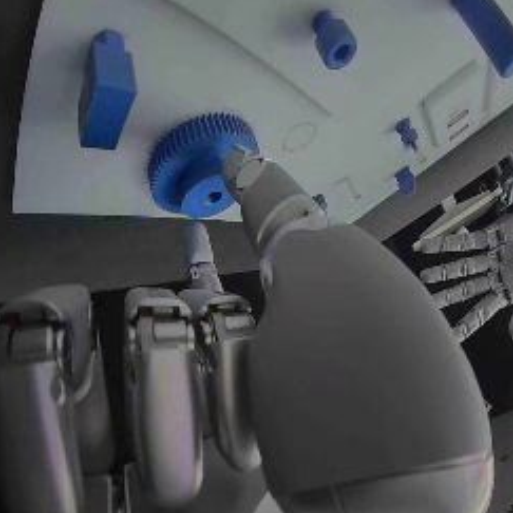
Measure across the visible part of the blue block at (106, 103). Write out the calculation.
Physical size ≈ 3.0 cm
Edges: (98, 149), (119, 33)
Size in pixels = √((119 - 98)² + (149 - 33)²) = 118 px
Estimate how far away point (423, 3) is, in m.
0.089
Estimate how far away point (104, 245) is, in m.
0.180
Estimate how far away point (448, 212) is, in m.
1.469
